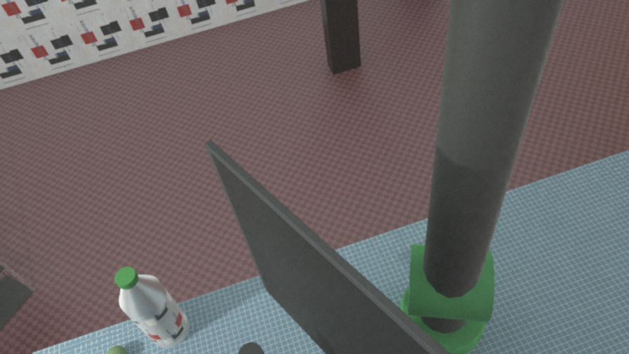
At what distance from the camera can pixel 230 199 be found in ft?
1.915

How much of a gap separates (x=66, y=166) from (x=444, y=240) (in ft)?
7.513

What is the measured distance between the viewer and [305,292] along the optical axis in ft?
1.881

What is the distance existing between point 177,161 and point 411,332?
214.4cm

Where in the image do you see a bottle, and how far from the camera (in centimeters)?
(151,307), 76.9 centimeters

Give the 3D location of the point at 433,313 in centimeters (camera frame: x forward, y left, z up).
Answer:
(72.1, -16.5, -19.0)

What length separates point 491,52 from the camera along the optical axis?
1.229 feet

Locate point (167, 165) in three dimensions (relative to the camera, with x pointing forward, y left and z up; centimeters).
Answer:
(238.8, 67.7, 5.3)

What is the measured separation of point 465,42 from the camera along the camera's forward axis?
38.3 cm

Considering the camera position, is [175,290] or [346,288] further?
[175,290]

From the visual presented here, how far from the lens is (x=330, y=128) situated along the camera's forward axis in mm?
2415

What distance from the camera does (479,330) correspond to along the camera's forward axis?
797mm

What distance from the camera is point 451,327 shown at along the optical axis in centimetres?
78.4

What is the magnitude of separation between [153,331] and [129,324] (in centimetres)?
11.8

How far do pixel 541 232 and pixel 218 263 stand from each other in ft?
4.524

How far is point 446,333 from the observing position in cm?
80.0

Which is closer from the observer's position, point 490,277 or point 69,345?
point 490,277

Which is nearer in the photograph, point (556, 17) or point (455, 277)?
point (556, 17)
